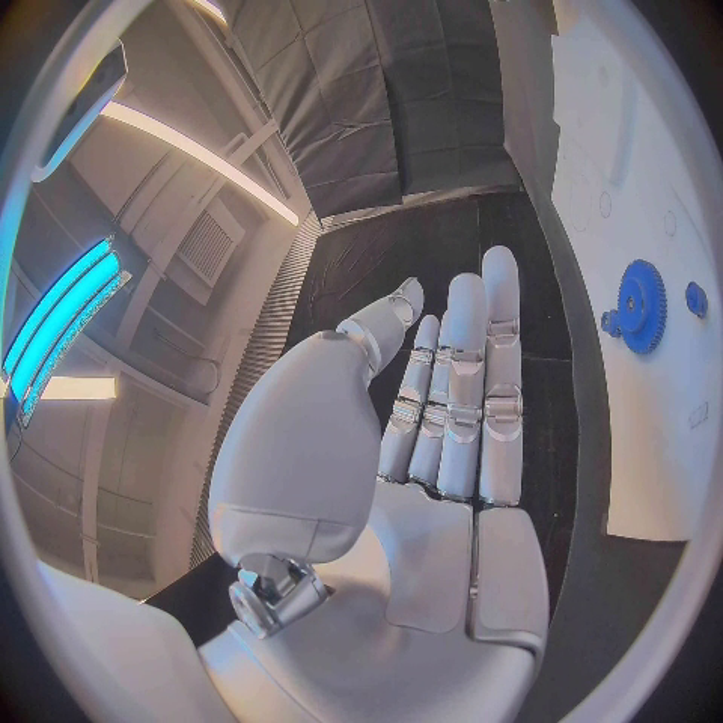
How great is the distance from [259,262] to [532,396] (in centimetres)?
209.3

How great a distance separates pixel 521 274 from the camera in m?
0.688

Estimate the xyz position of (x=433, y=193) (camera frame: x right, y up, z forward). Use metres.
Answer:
(0.427, 0.862, 1.081)

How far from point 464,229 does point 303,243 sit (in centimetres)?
120.6

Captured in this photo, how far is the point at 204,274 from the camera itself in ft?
4.588

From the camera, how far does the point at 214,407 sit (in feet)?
4.254

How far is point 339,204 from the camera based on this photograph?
49.27 inches

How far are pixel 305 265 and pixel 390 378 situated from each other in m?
0.971

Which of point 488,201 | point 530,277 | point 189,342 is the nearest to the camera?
point 530,277

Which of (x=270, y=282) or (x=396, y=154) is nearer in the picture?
(x=396, y=154)

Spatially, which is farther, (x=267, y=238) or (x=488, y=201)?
(x=267, y=238)

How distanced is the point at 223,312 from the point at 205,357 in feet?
1.130

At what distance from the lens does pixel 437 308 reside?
805 millimetres

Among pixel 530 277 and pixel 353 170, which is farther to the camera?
pixel 353 170

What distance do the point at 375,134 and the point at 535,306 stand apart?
40.89 inches

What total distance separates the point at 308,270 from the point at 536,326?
131.6cm

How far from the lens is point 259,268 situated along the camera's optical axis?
5.364ft

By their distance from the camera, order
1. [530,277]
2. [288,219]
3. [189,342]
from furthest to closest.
[288,219] > [189,342] > [530,277]

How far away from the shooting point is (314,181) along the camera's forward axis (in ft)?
3.758

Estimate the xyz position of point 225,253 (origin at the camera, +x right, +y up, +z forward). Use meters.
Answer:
(-1.335, 0.838, 1.567)

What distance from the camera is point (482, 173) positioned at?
852 millimetres

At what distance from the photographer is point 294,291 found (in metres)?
1.275

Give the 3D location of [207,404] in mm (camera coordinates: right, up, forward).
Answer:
(-1231, -254, 1293)
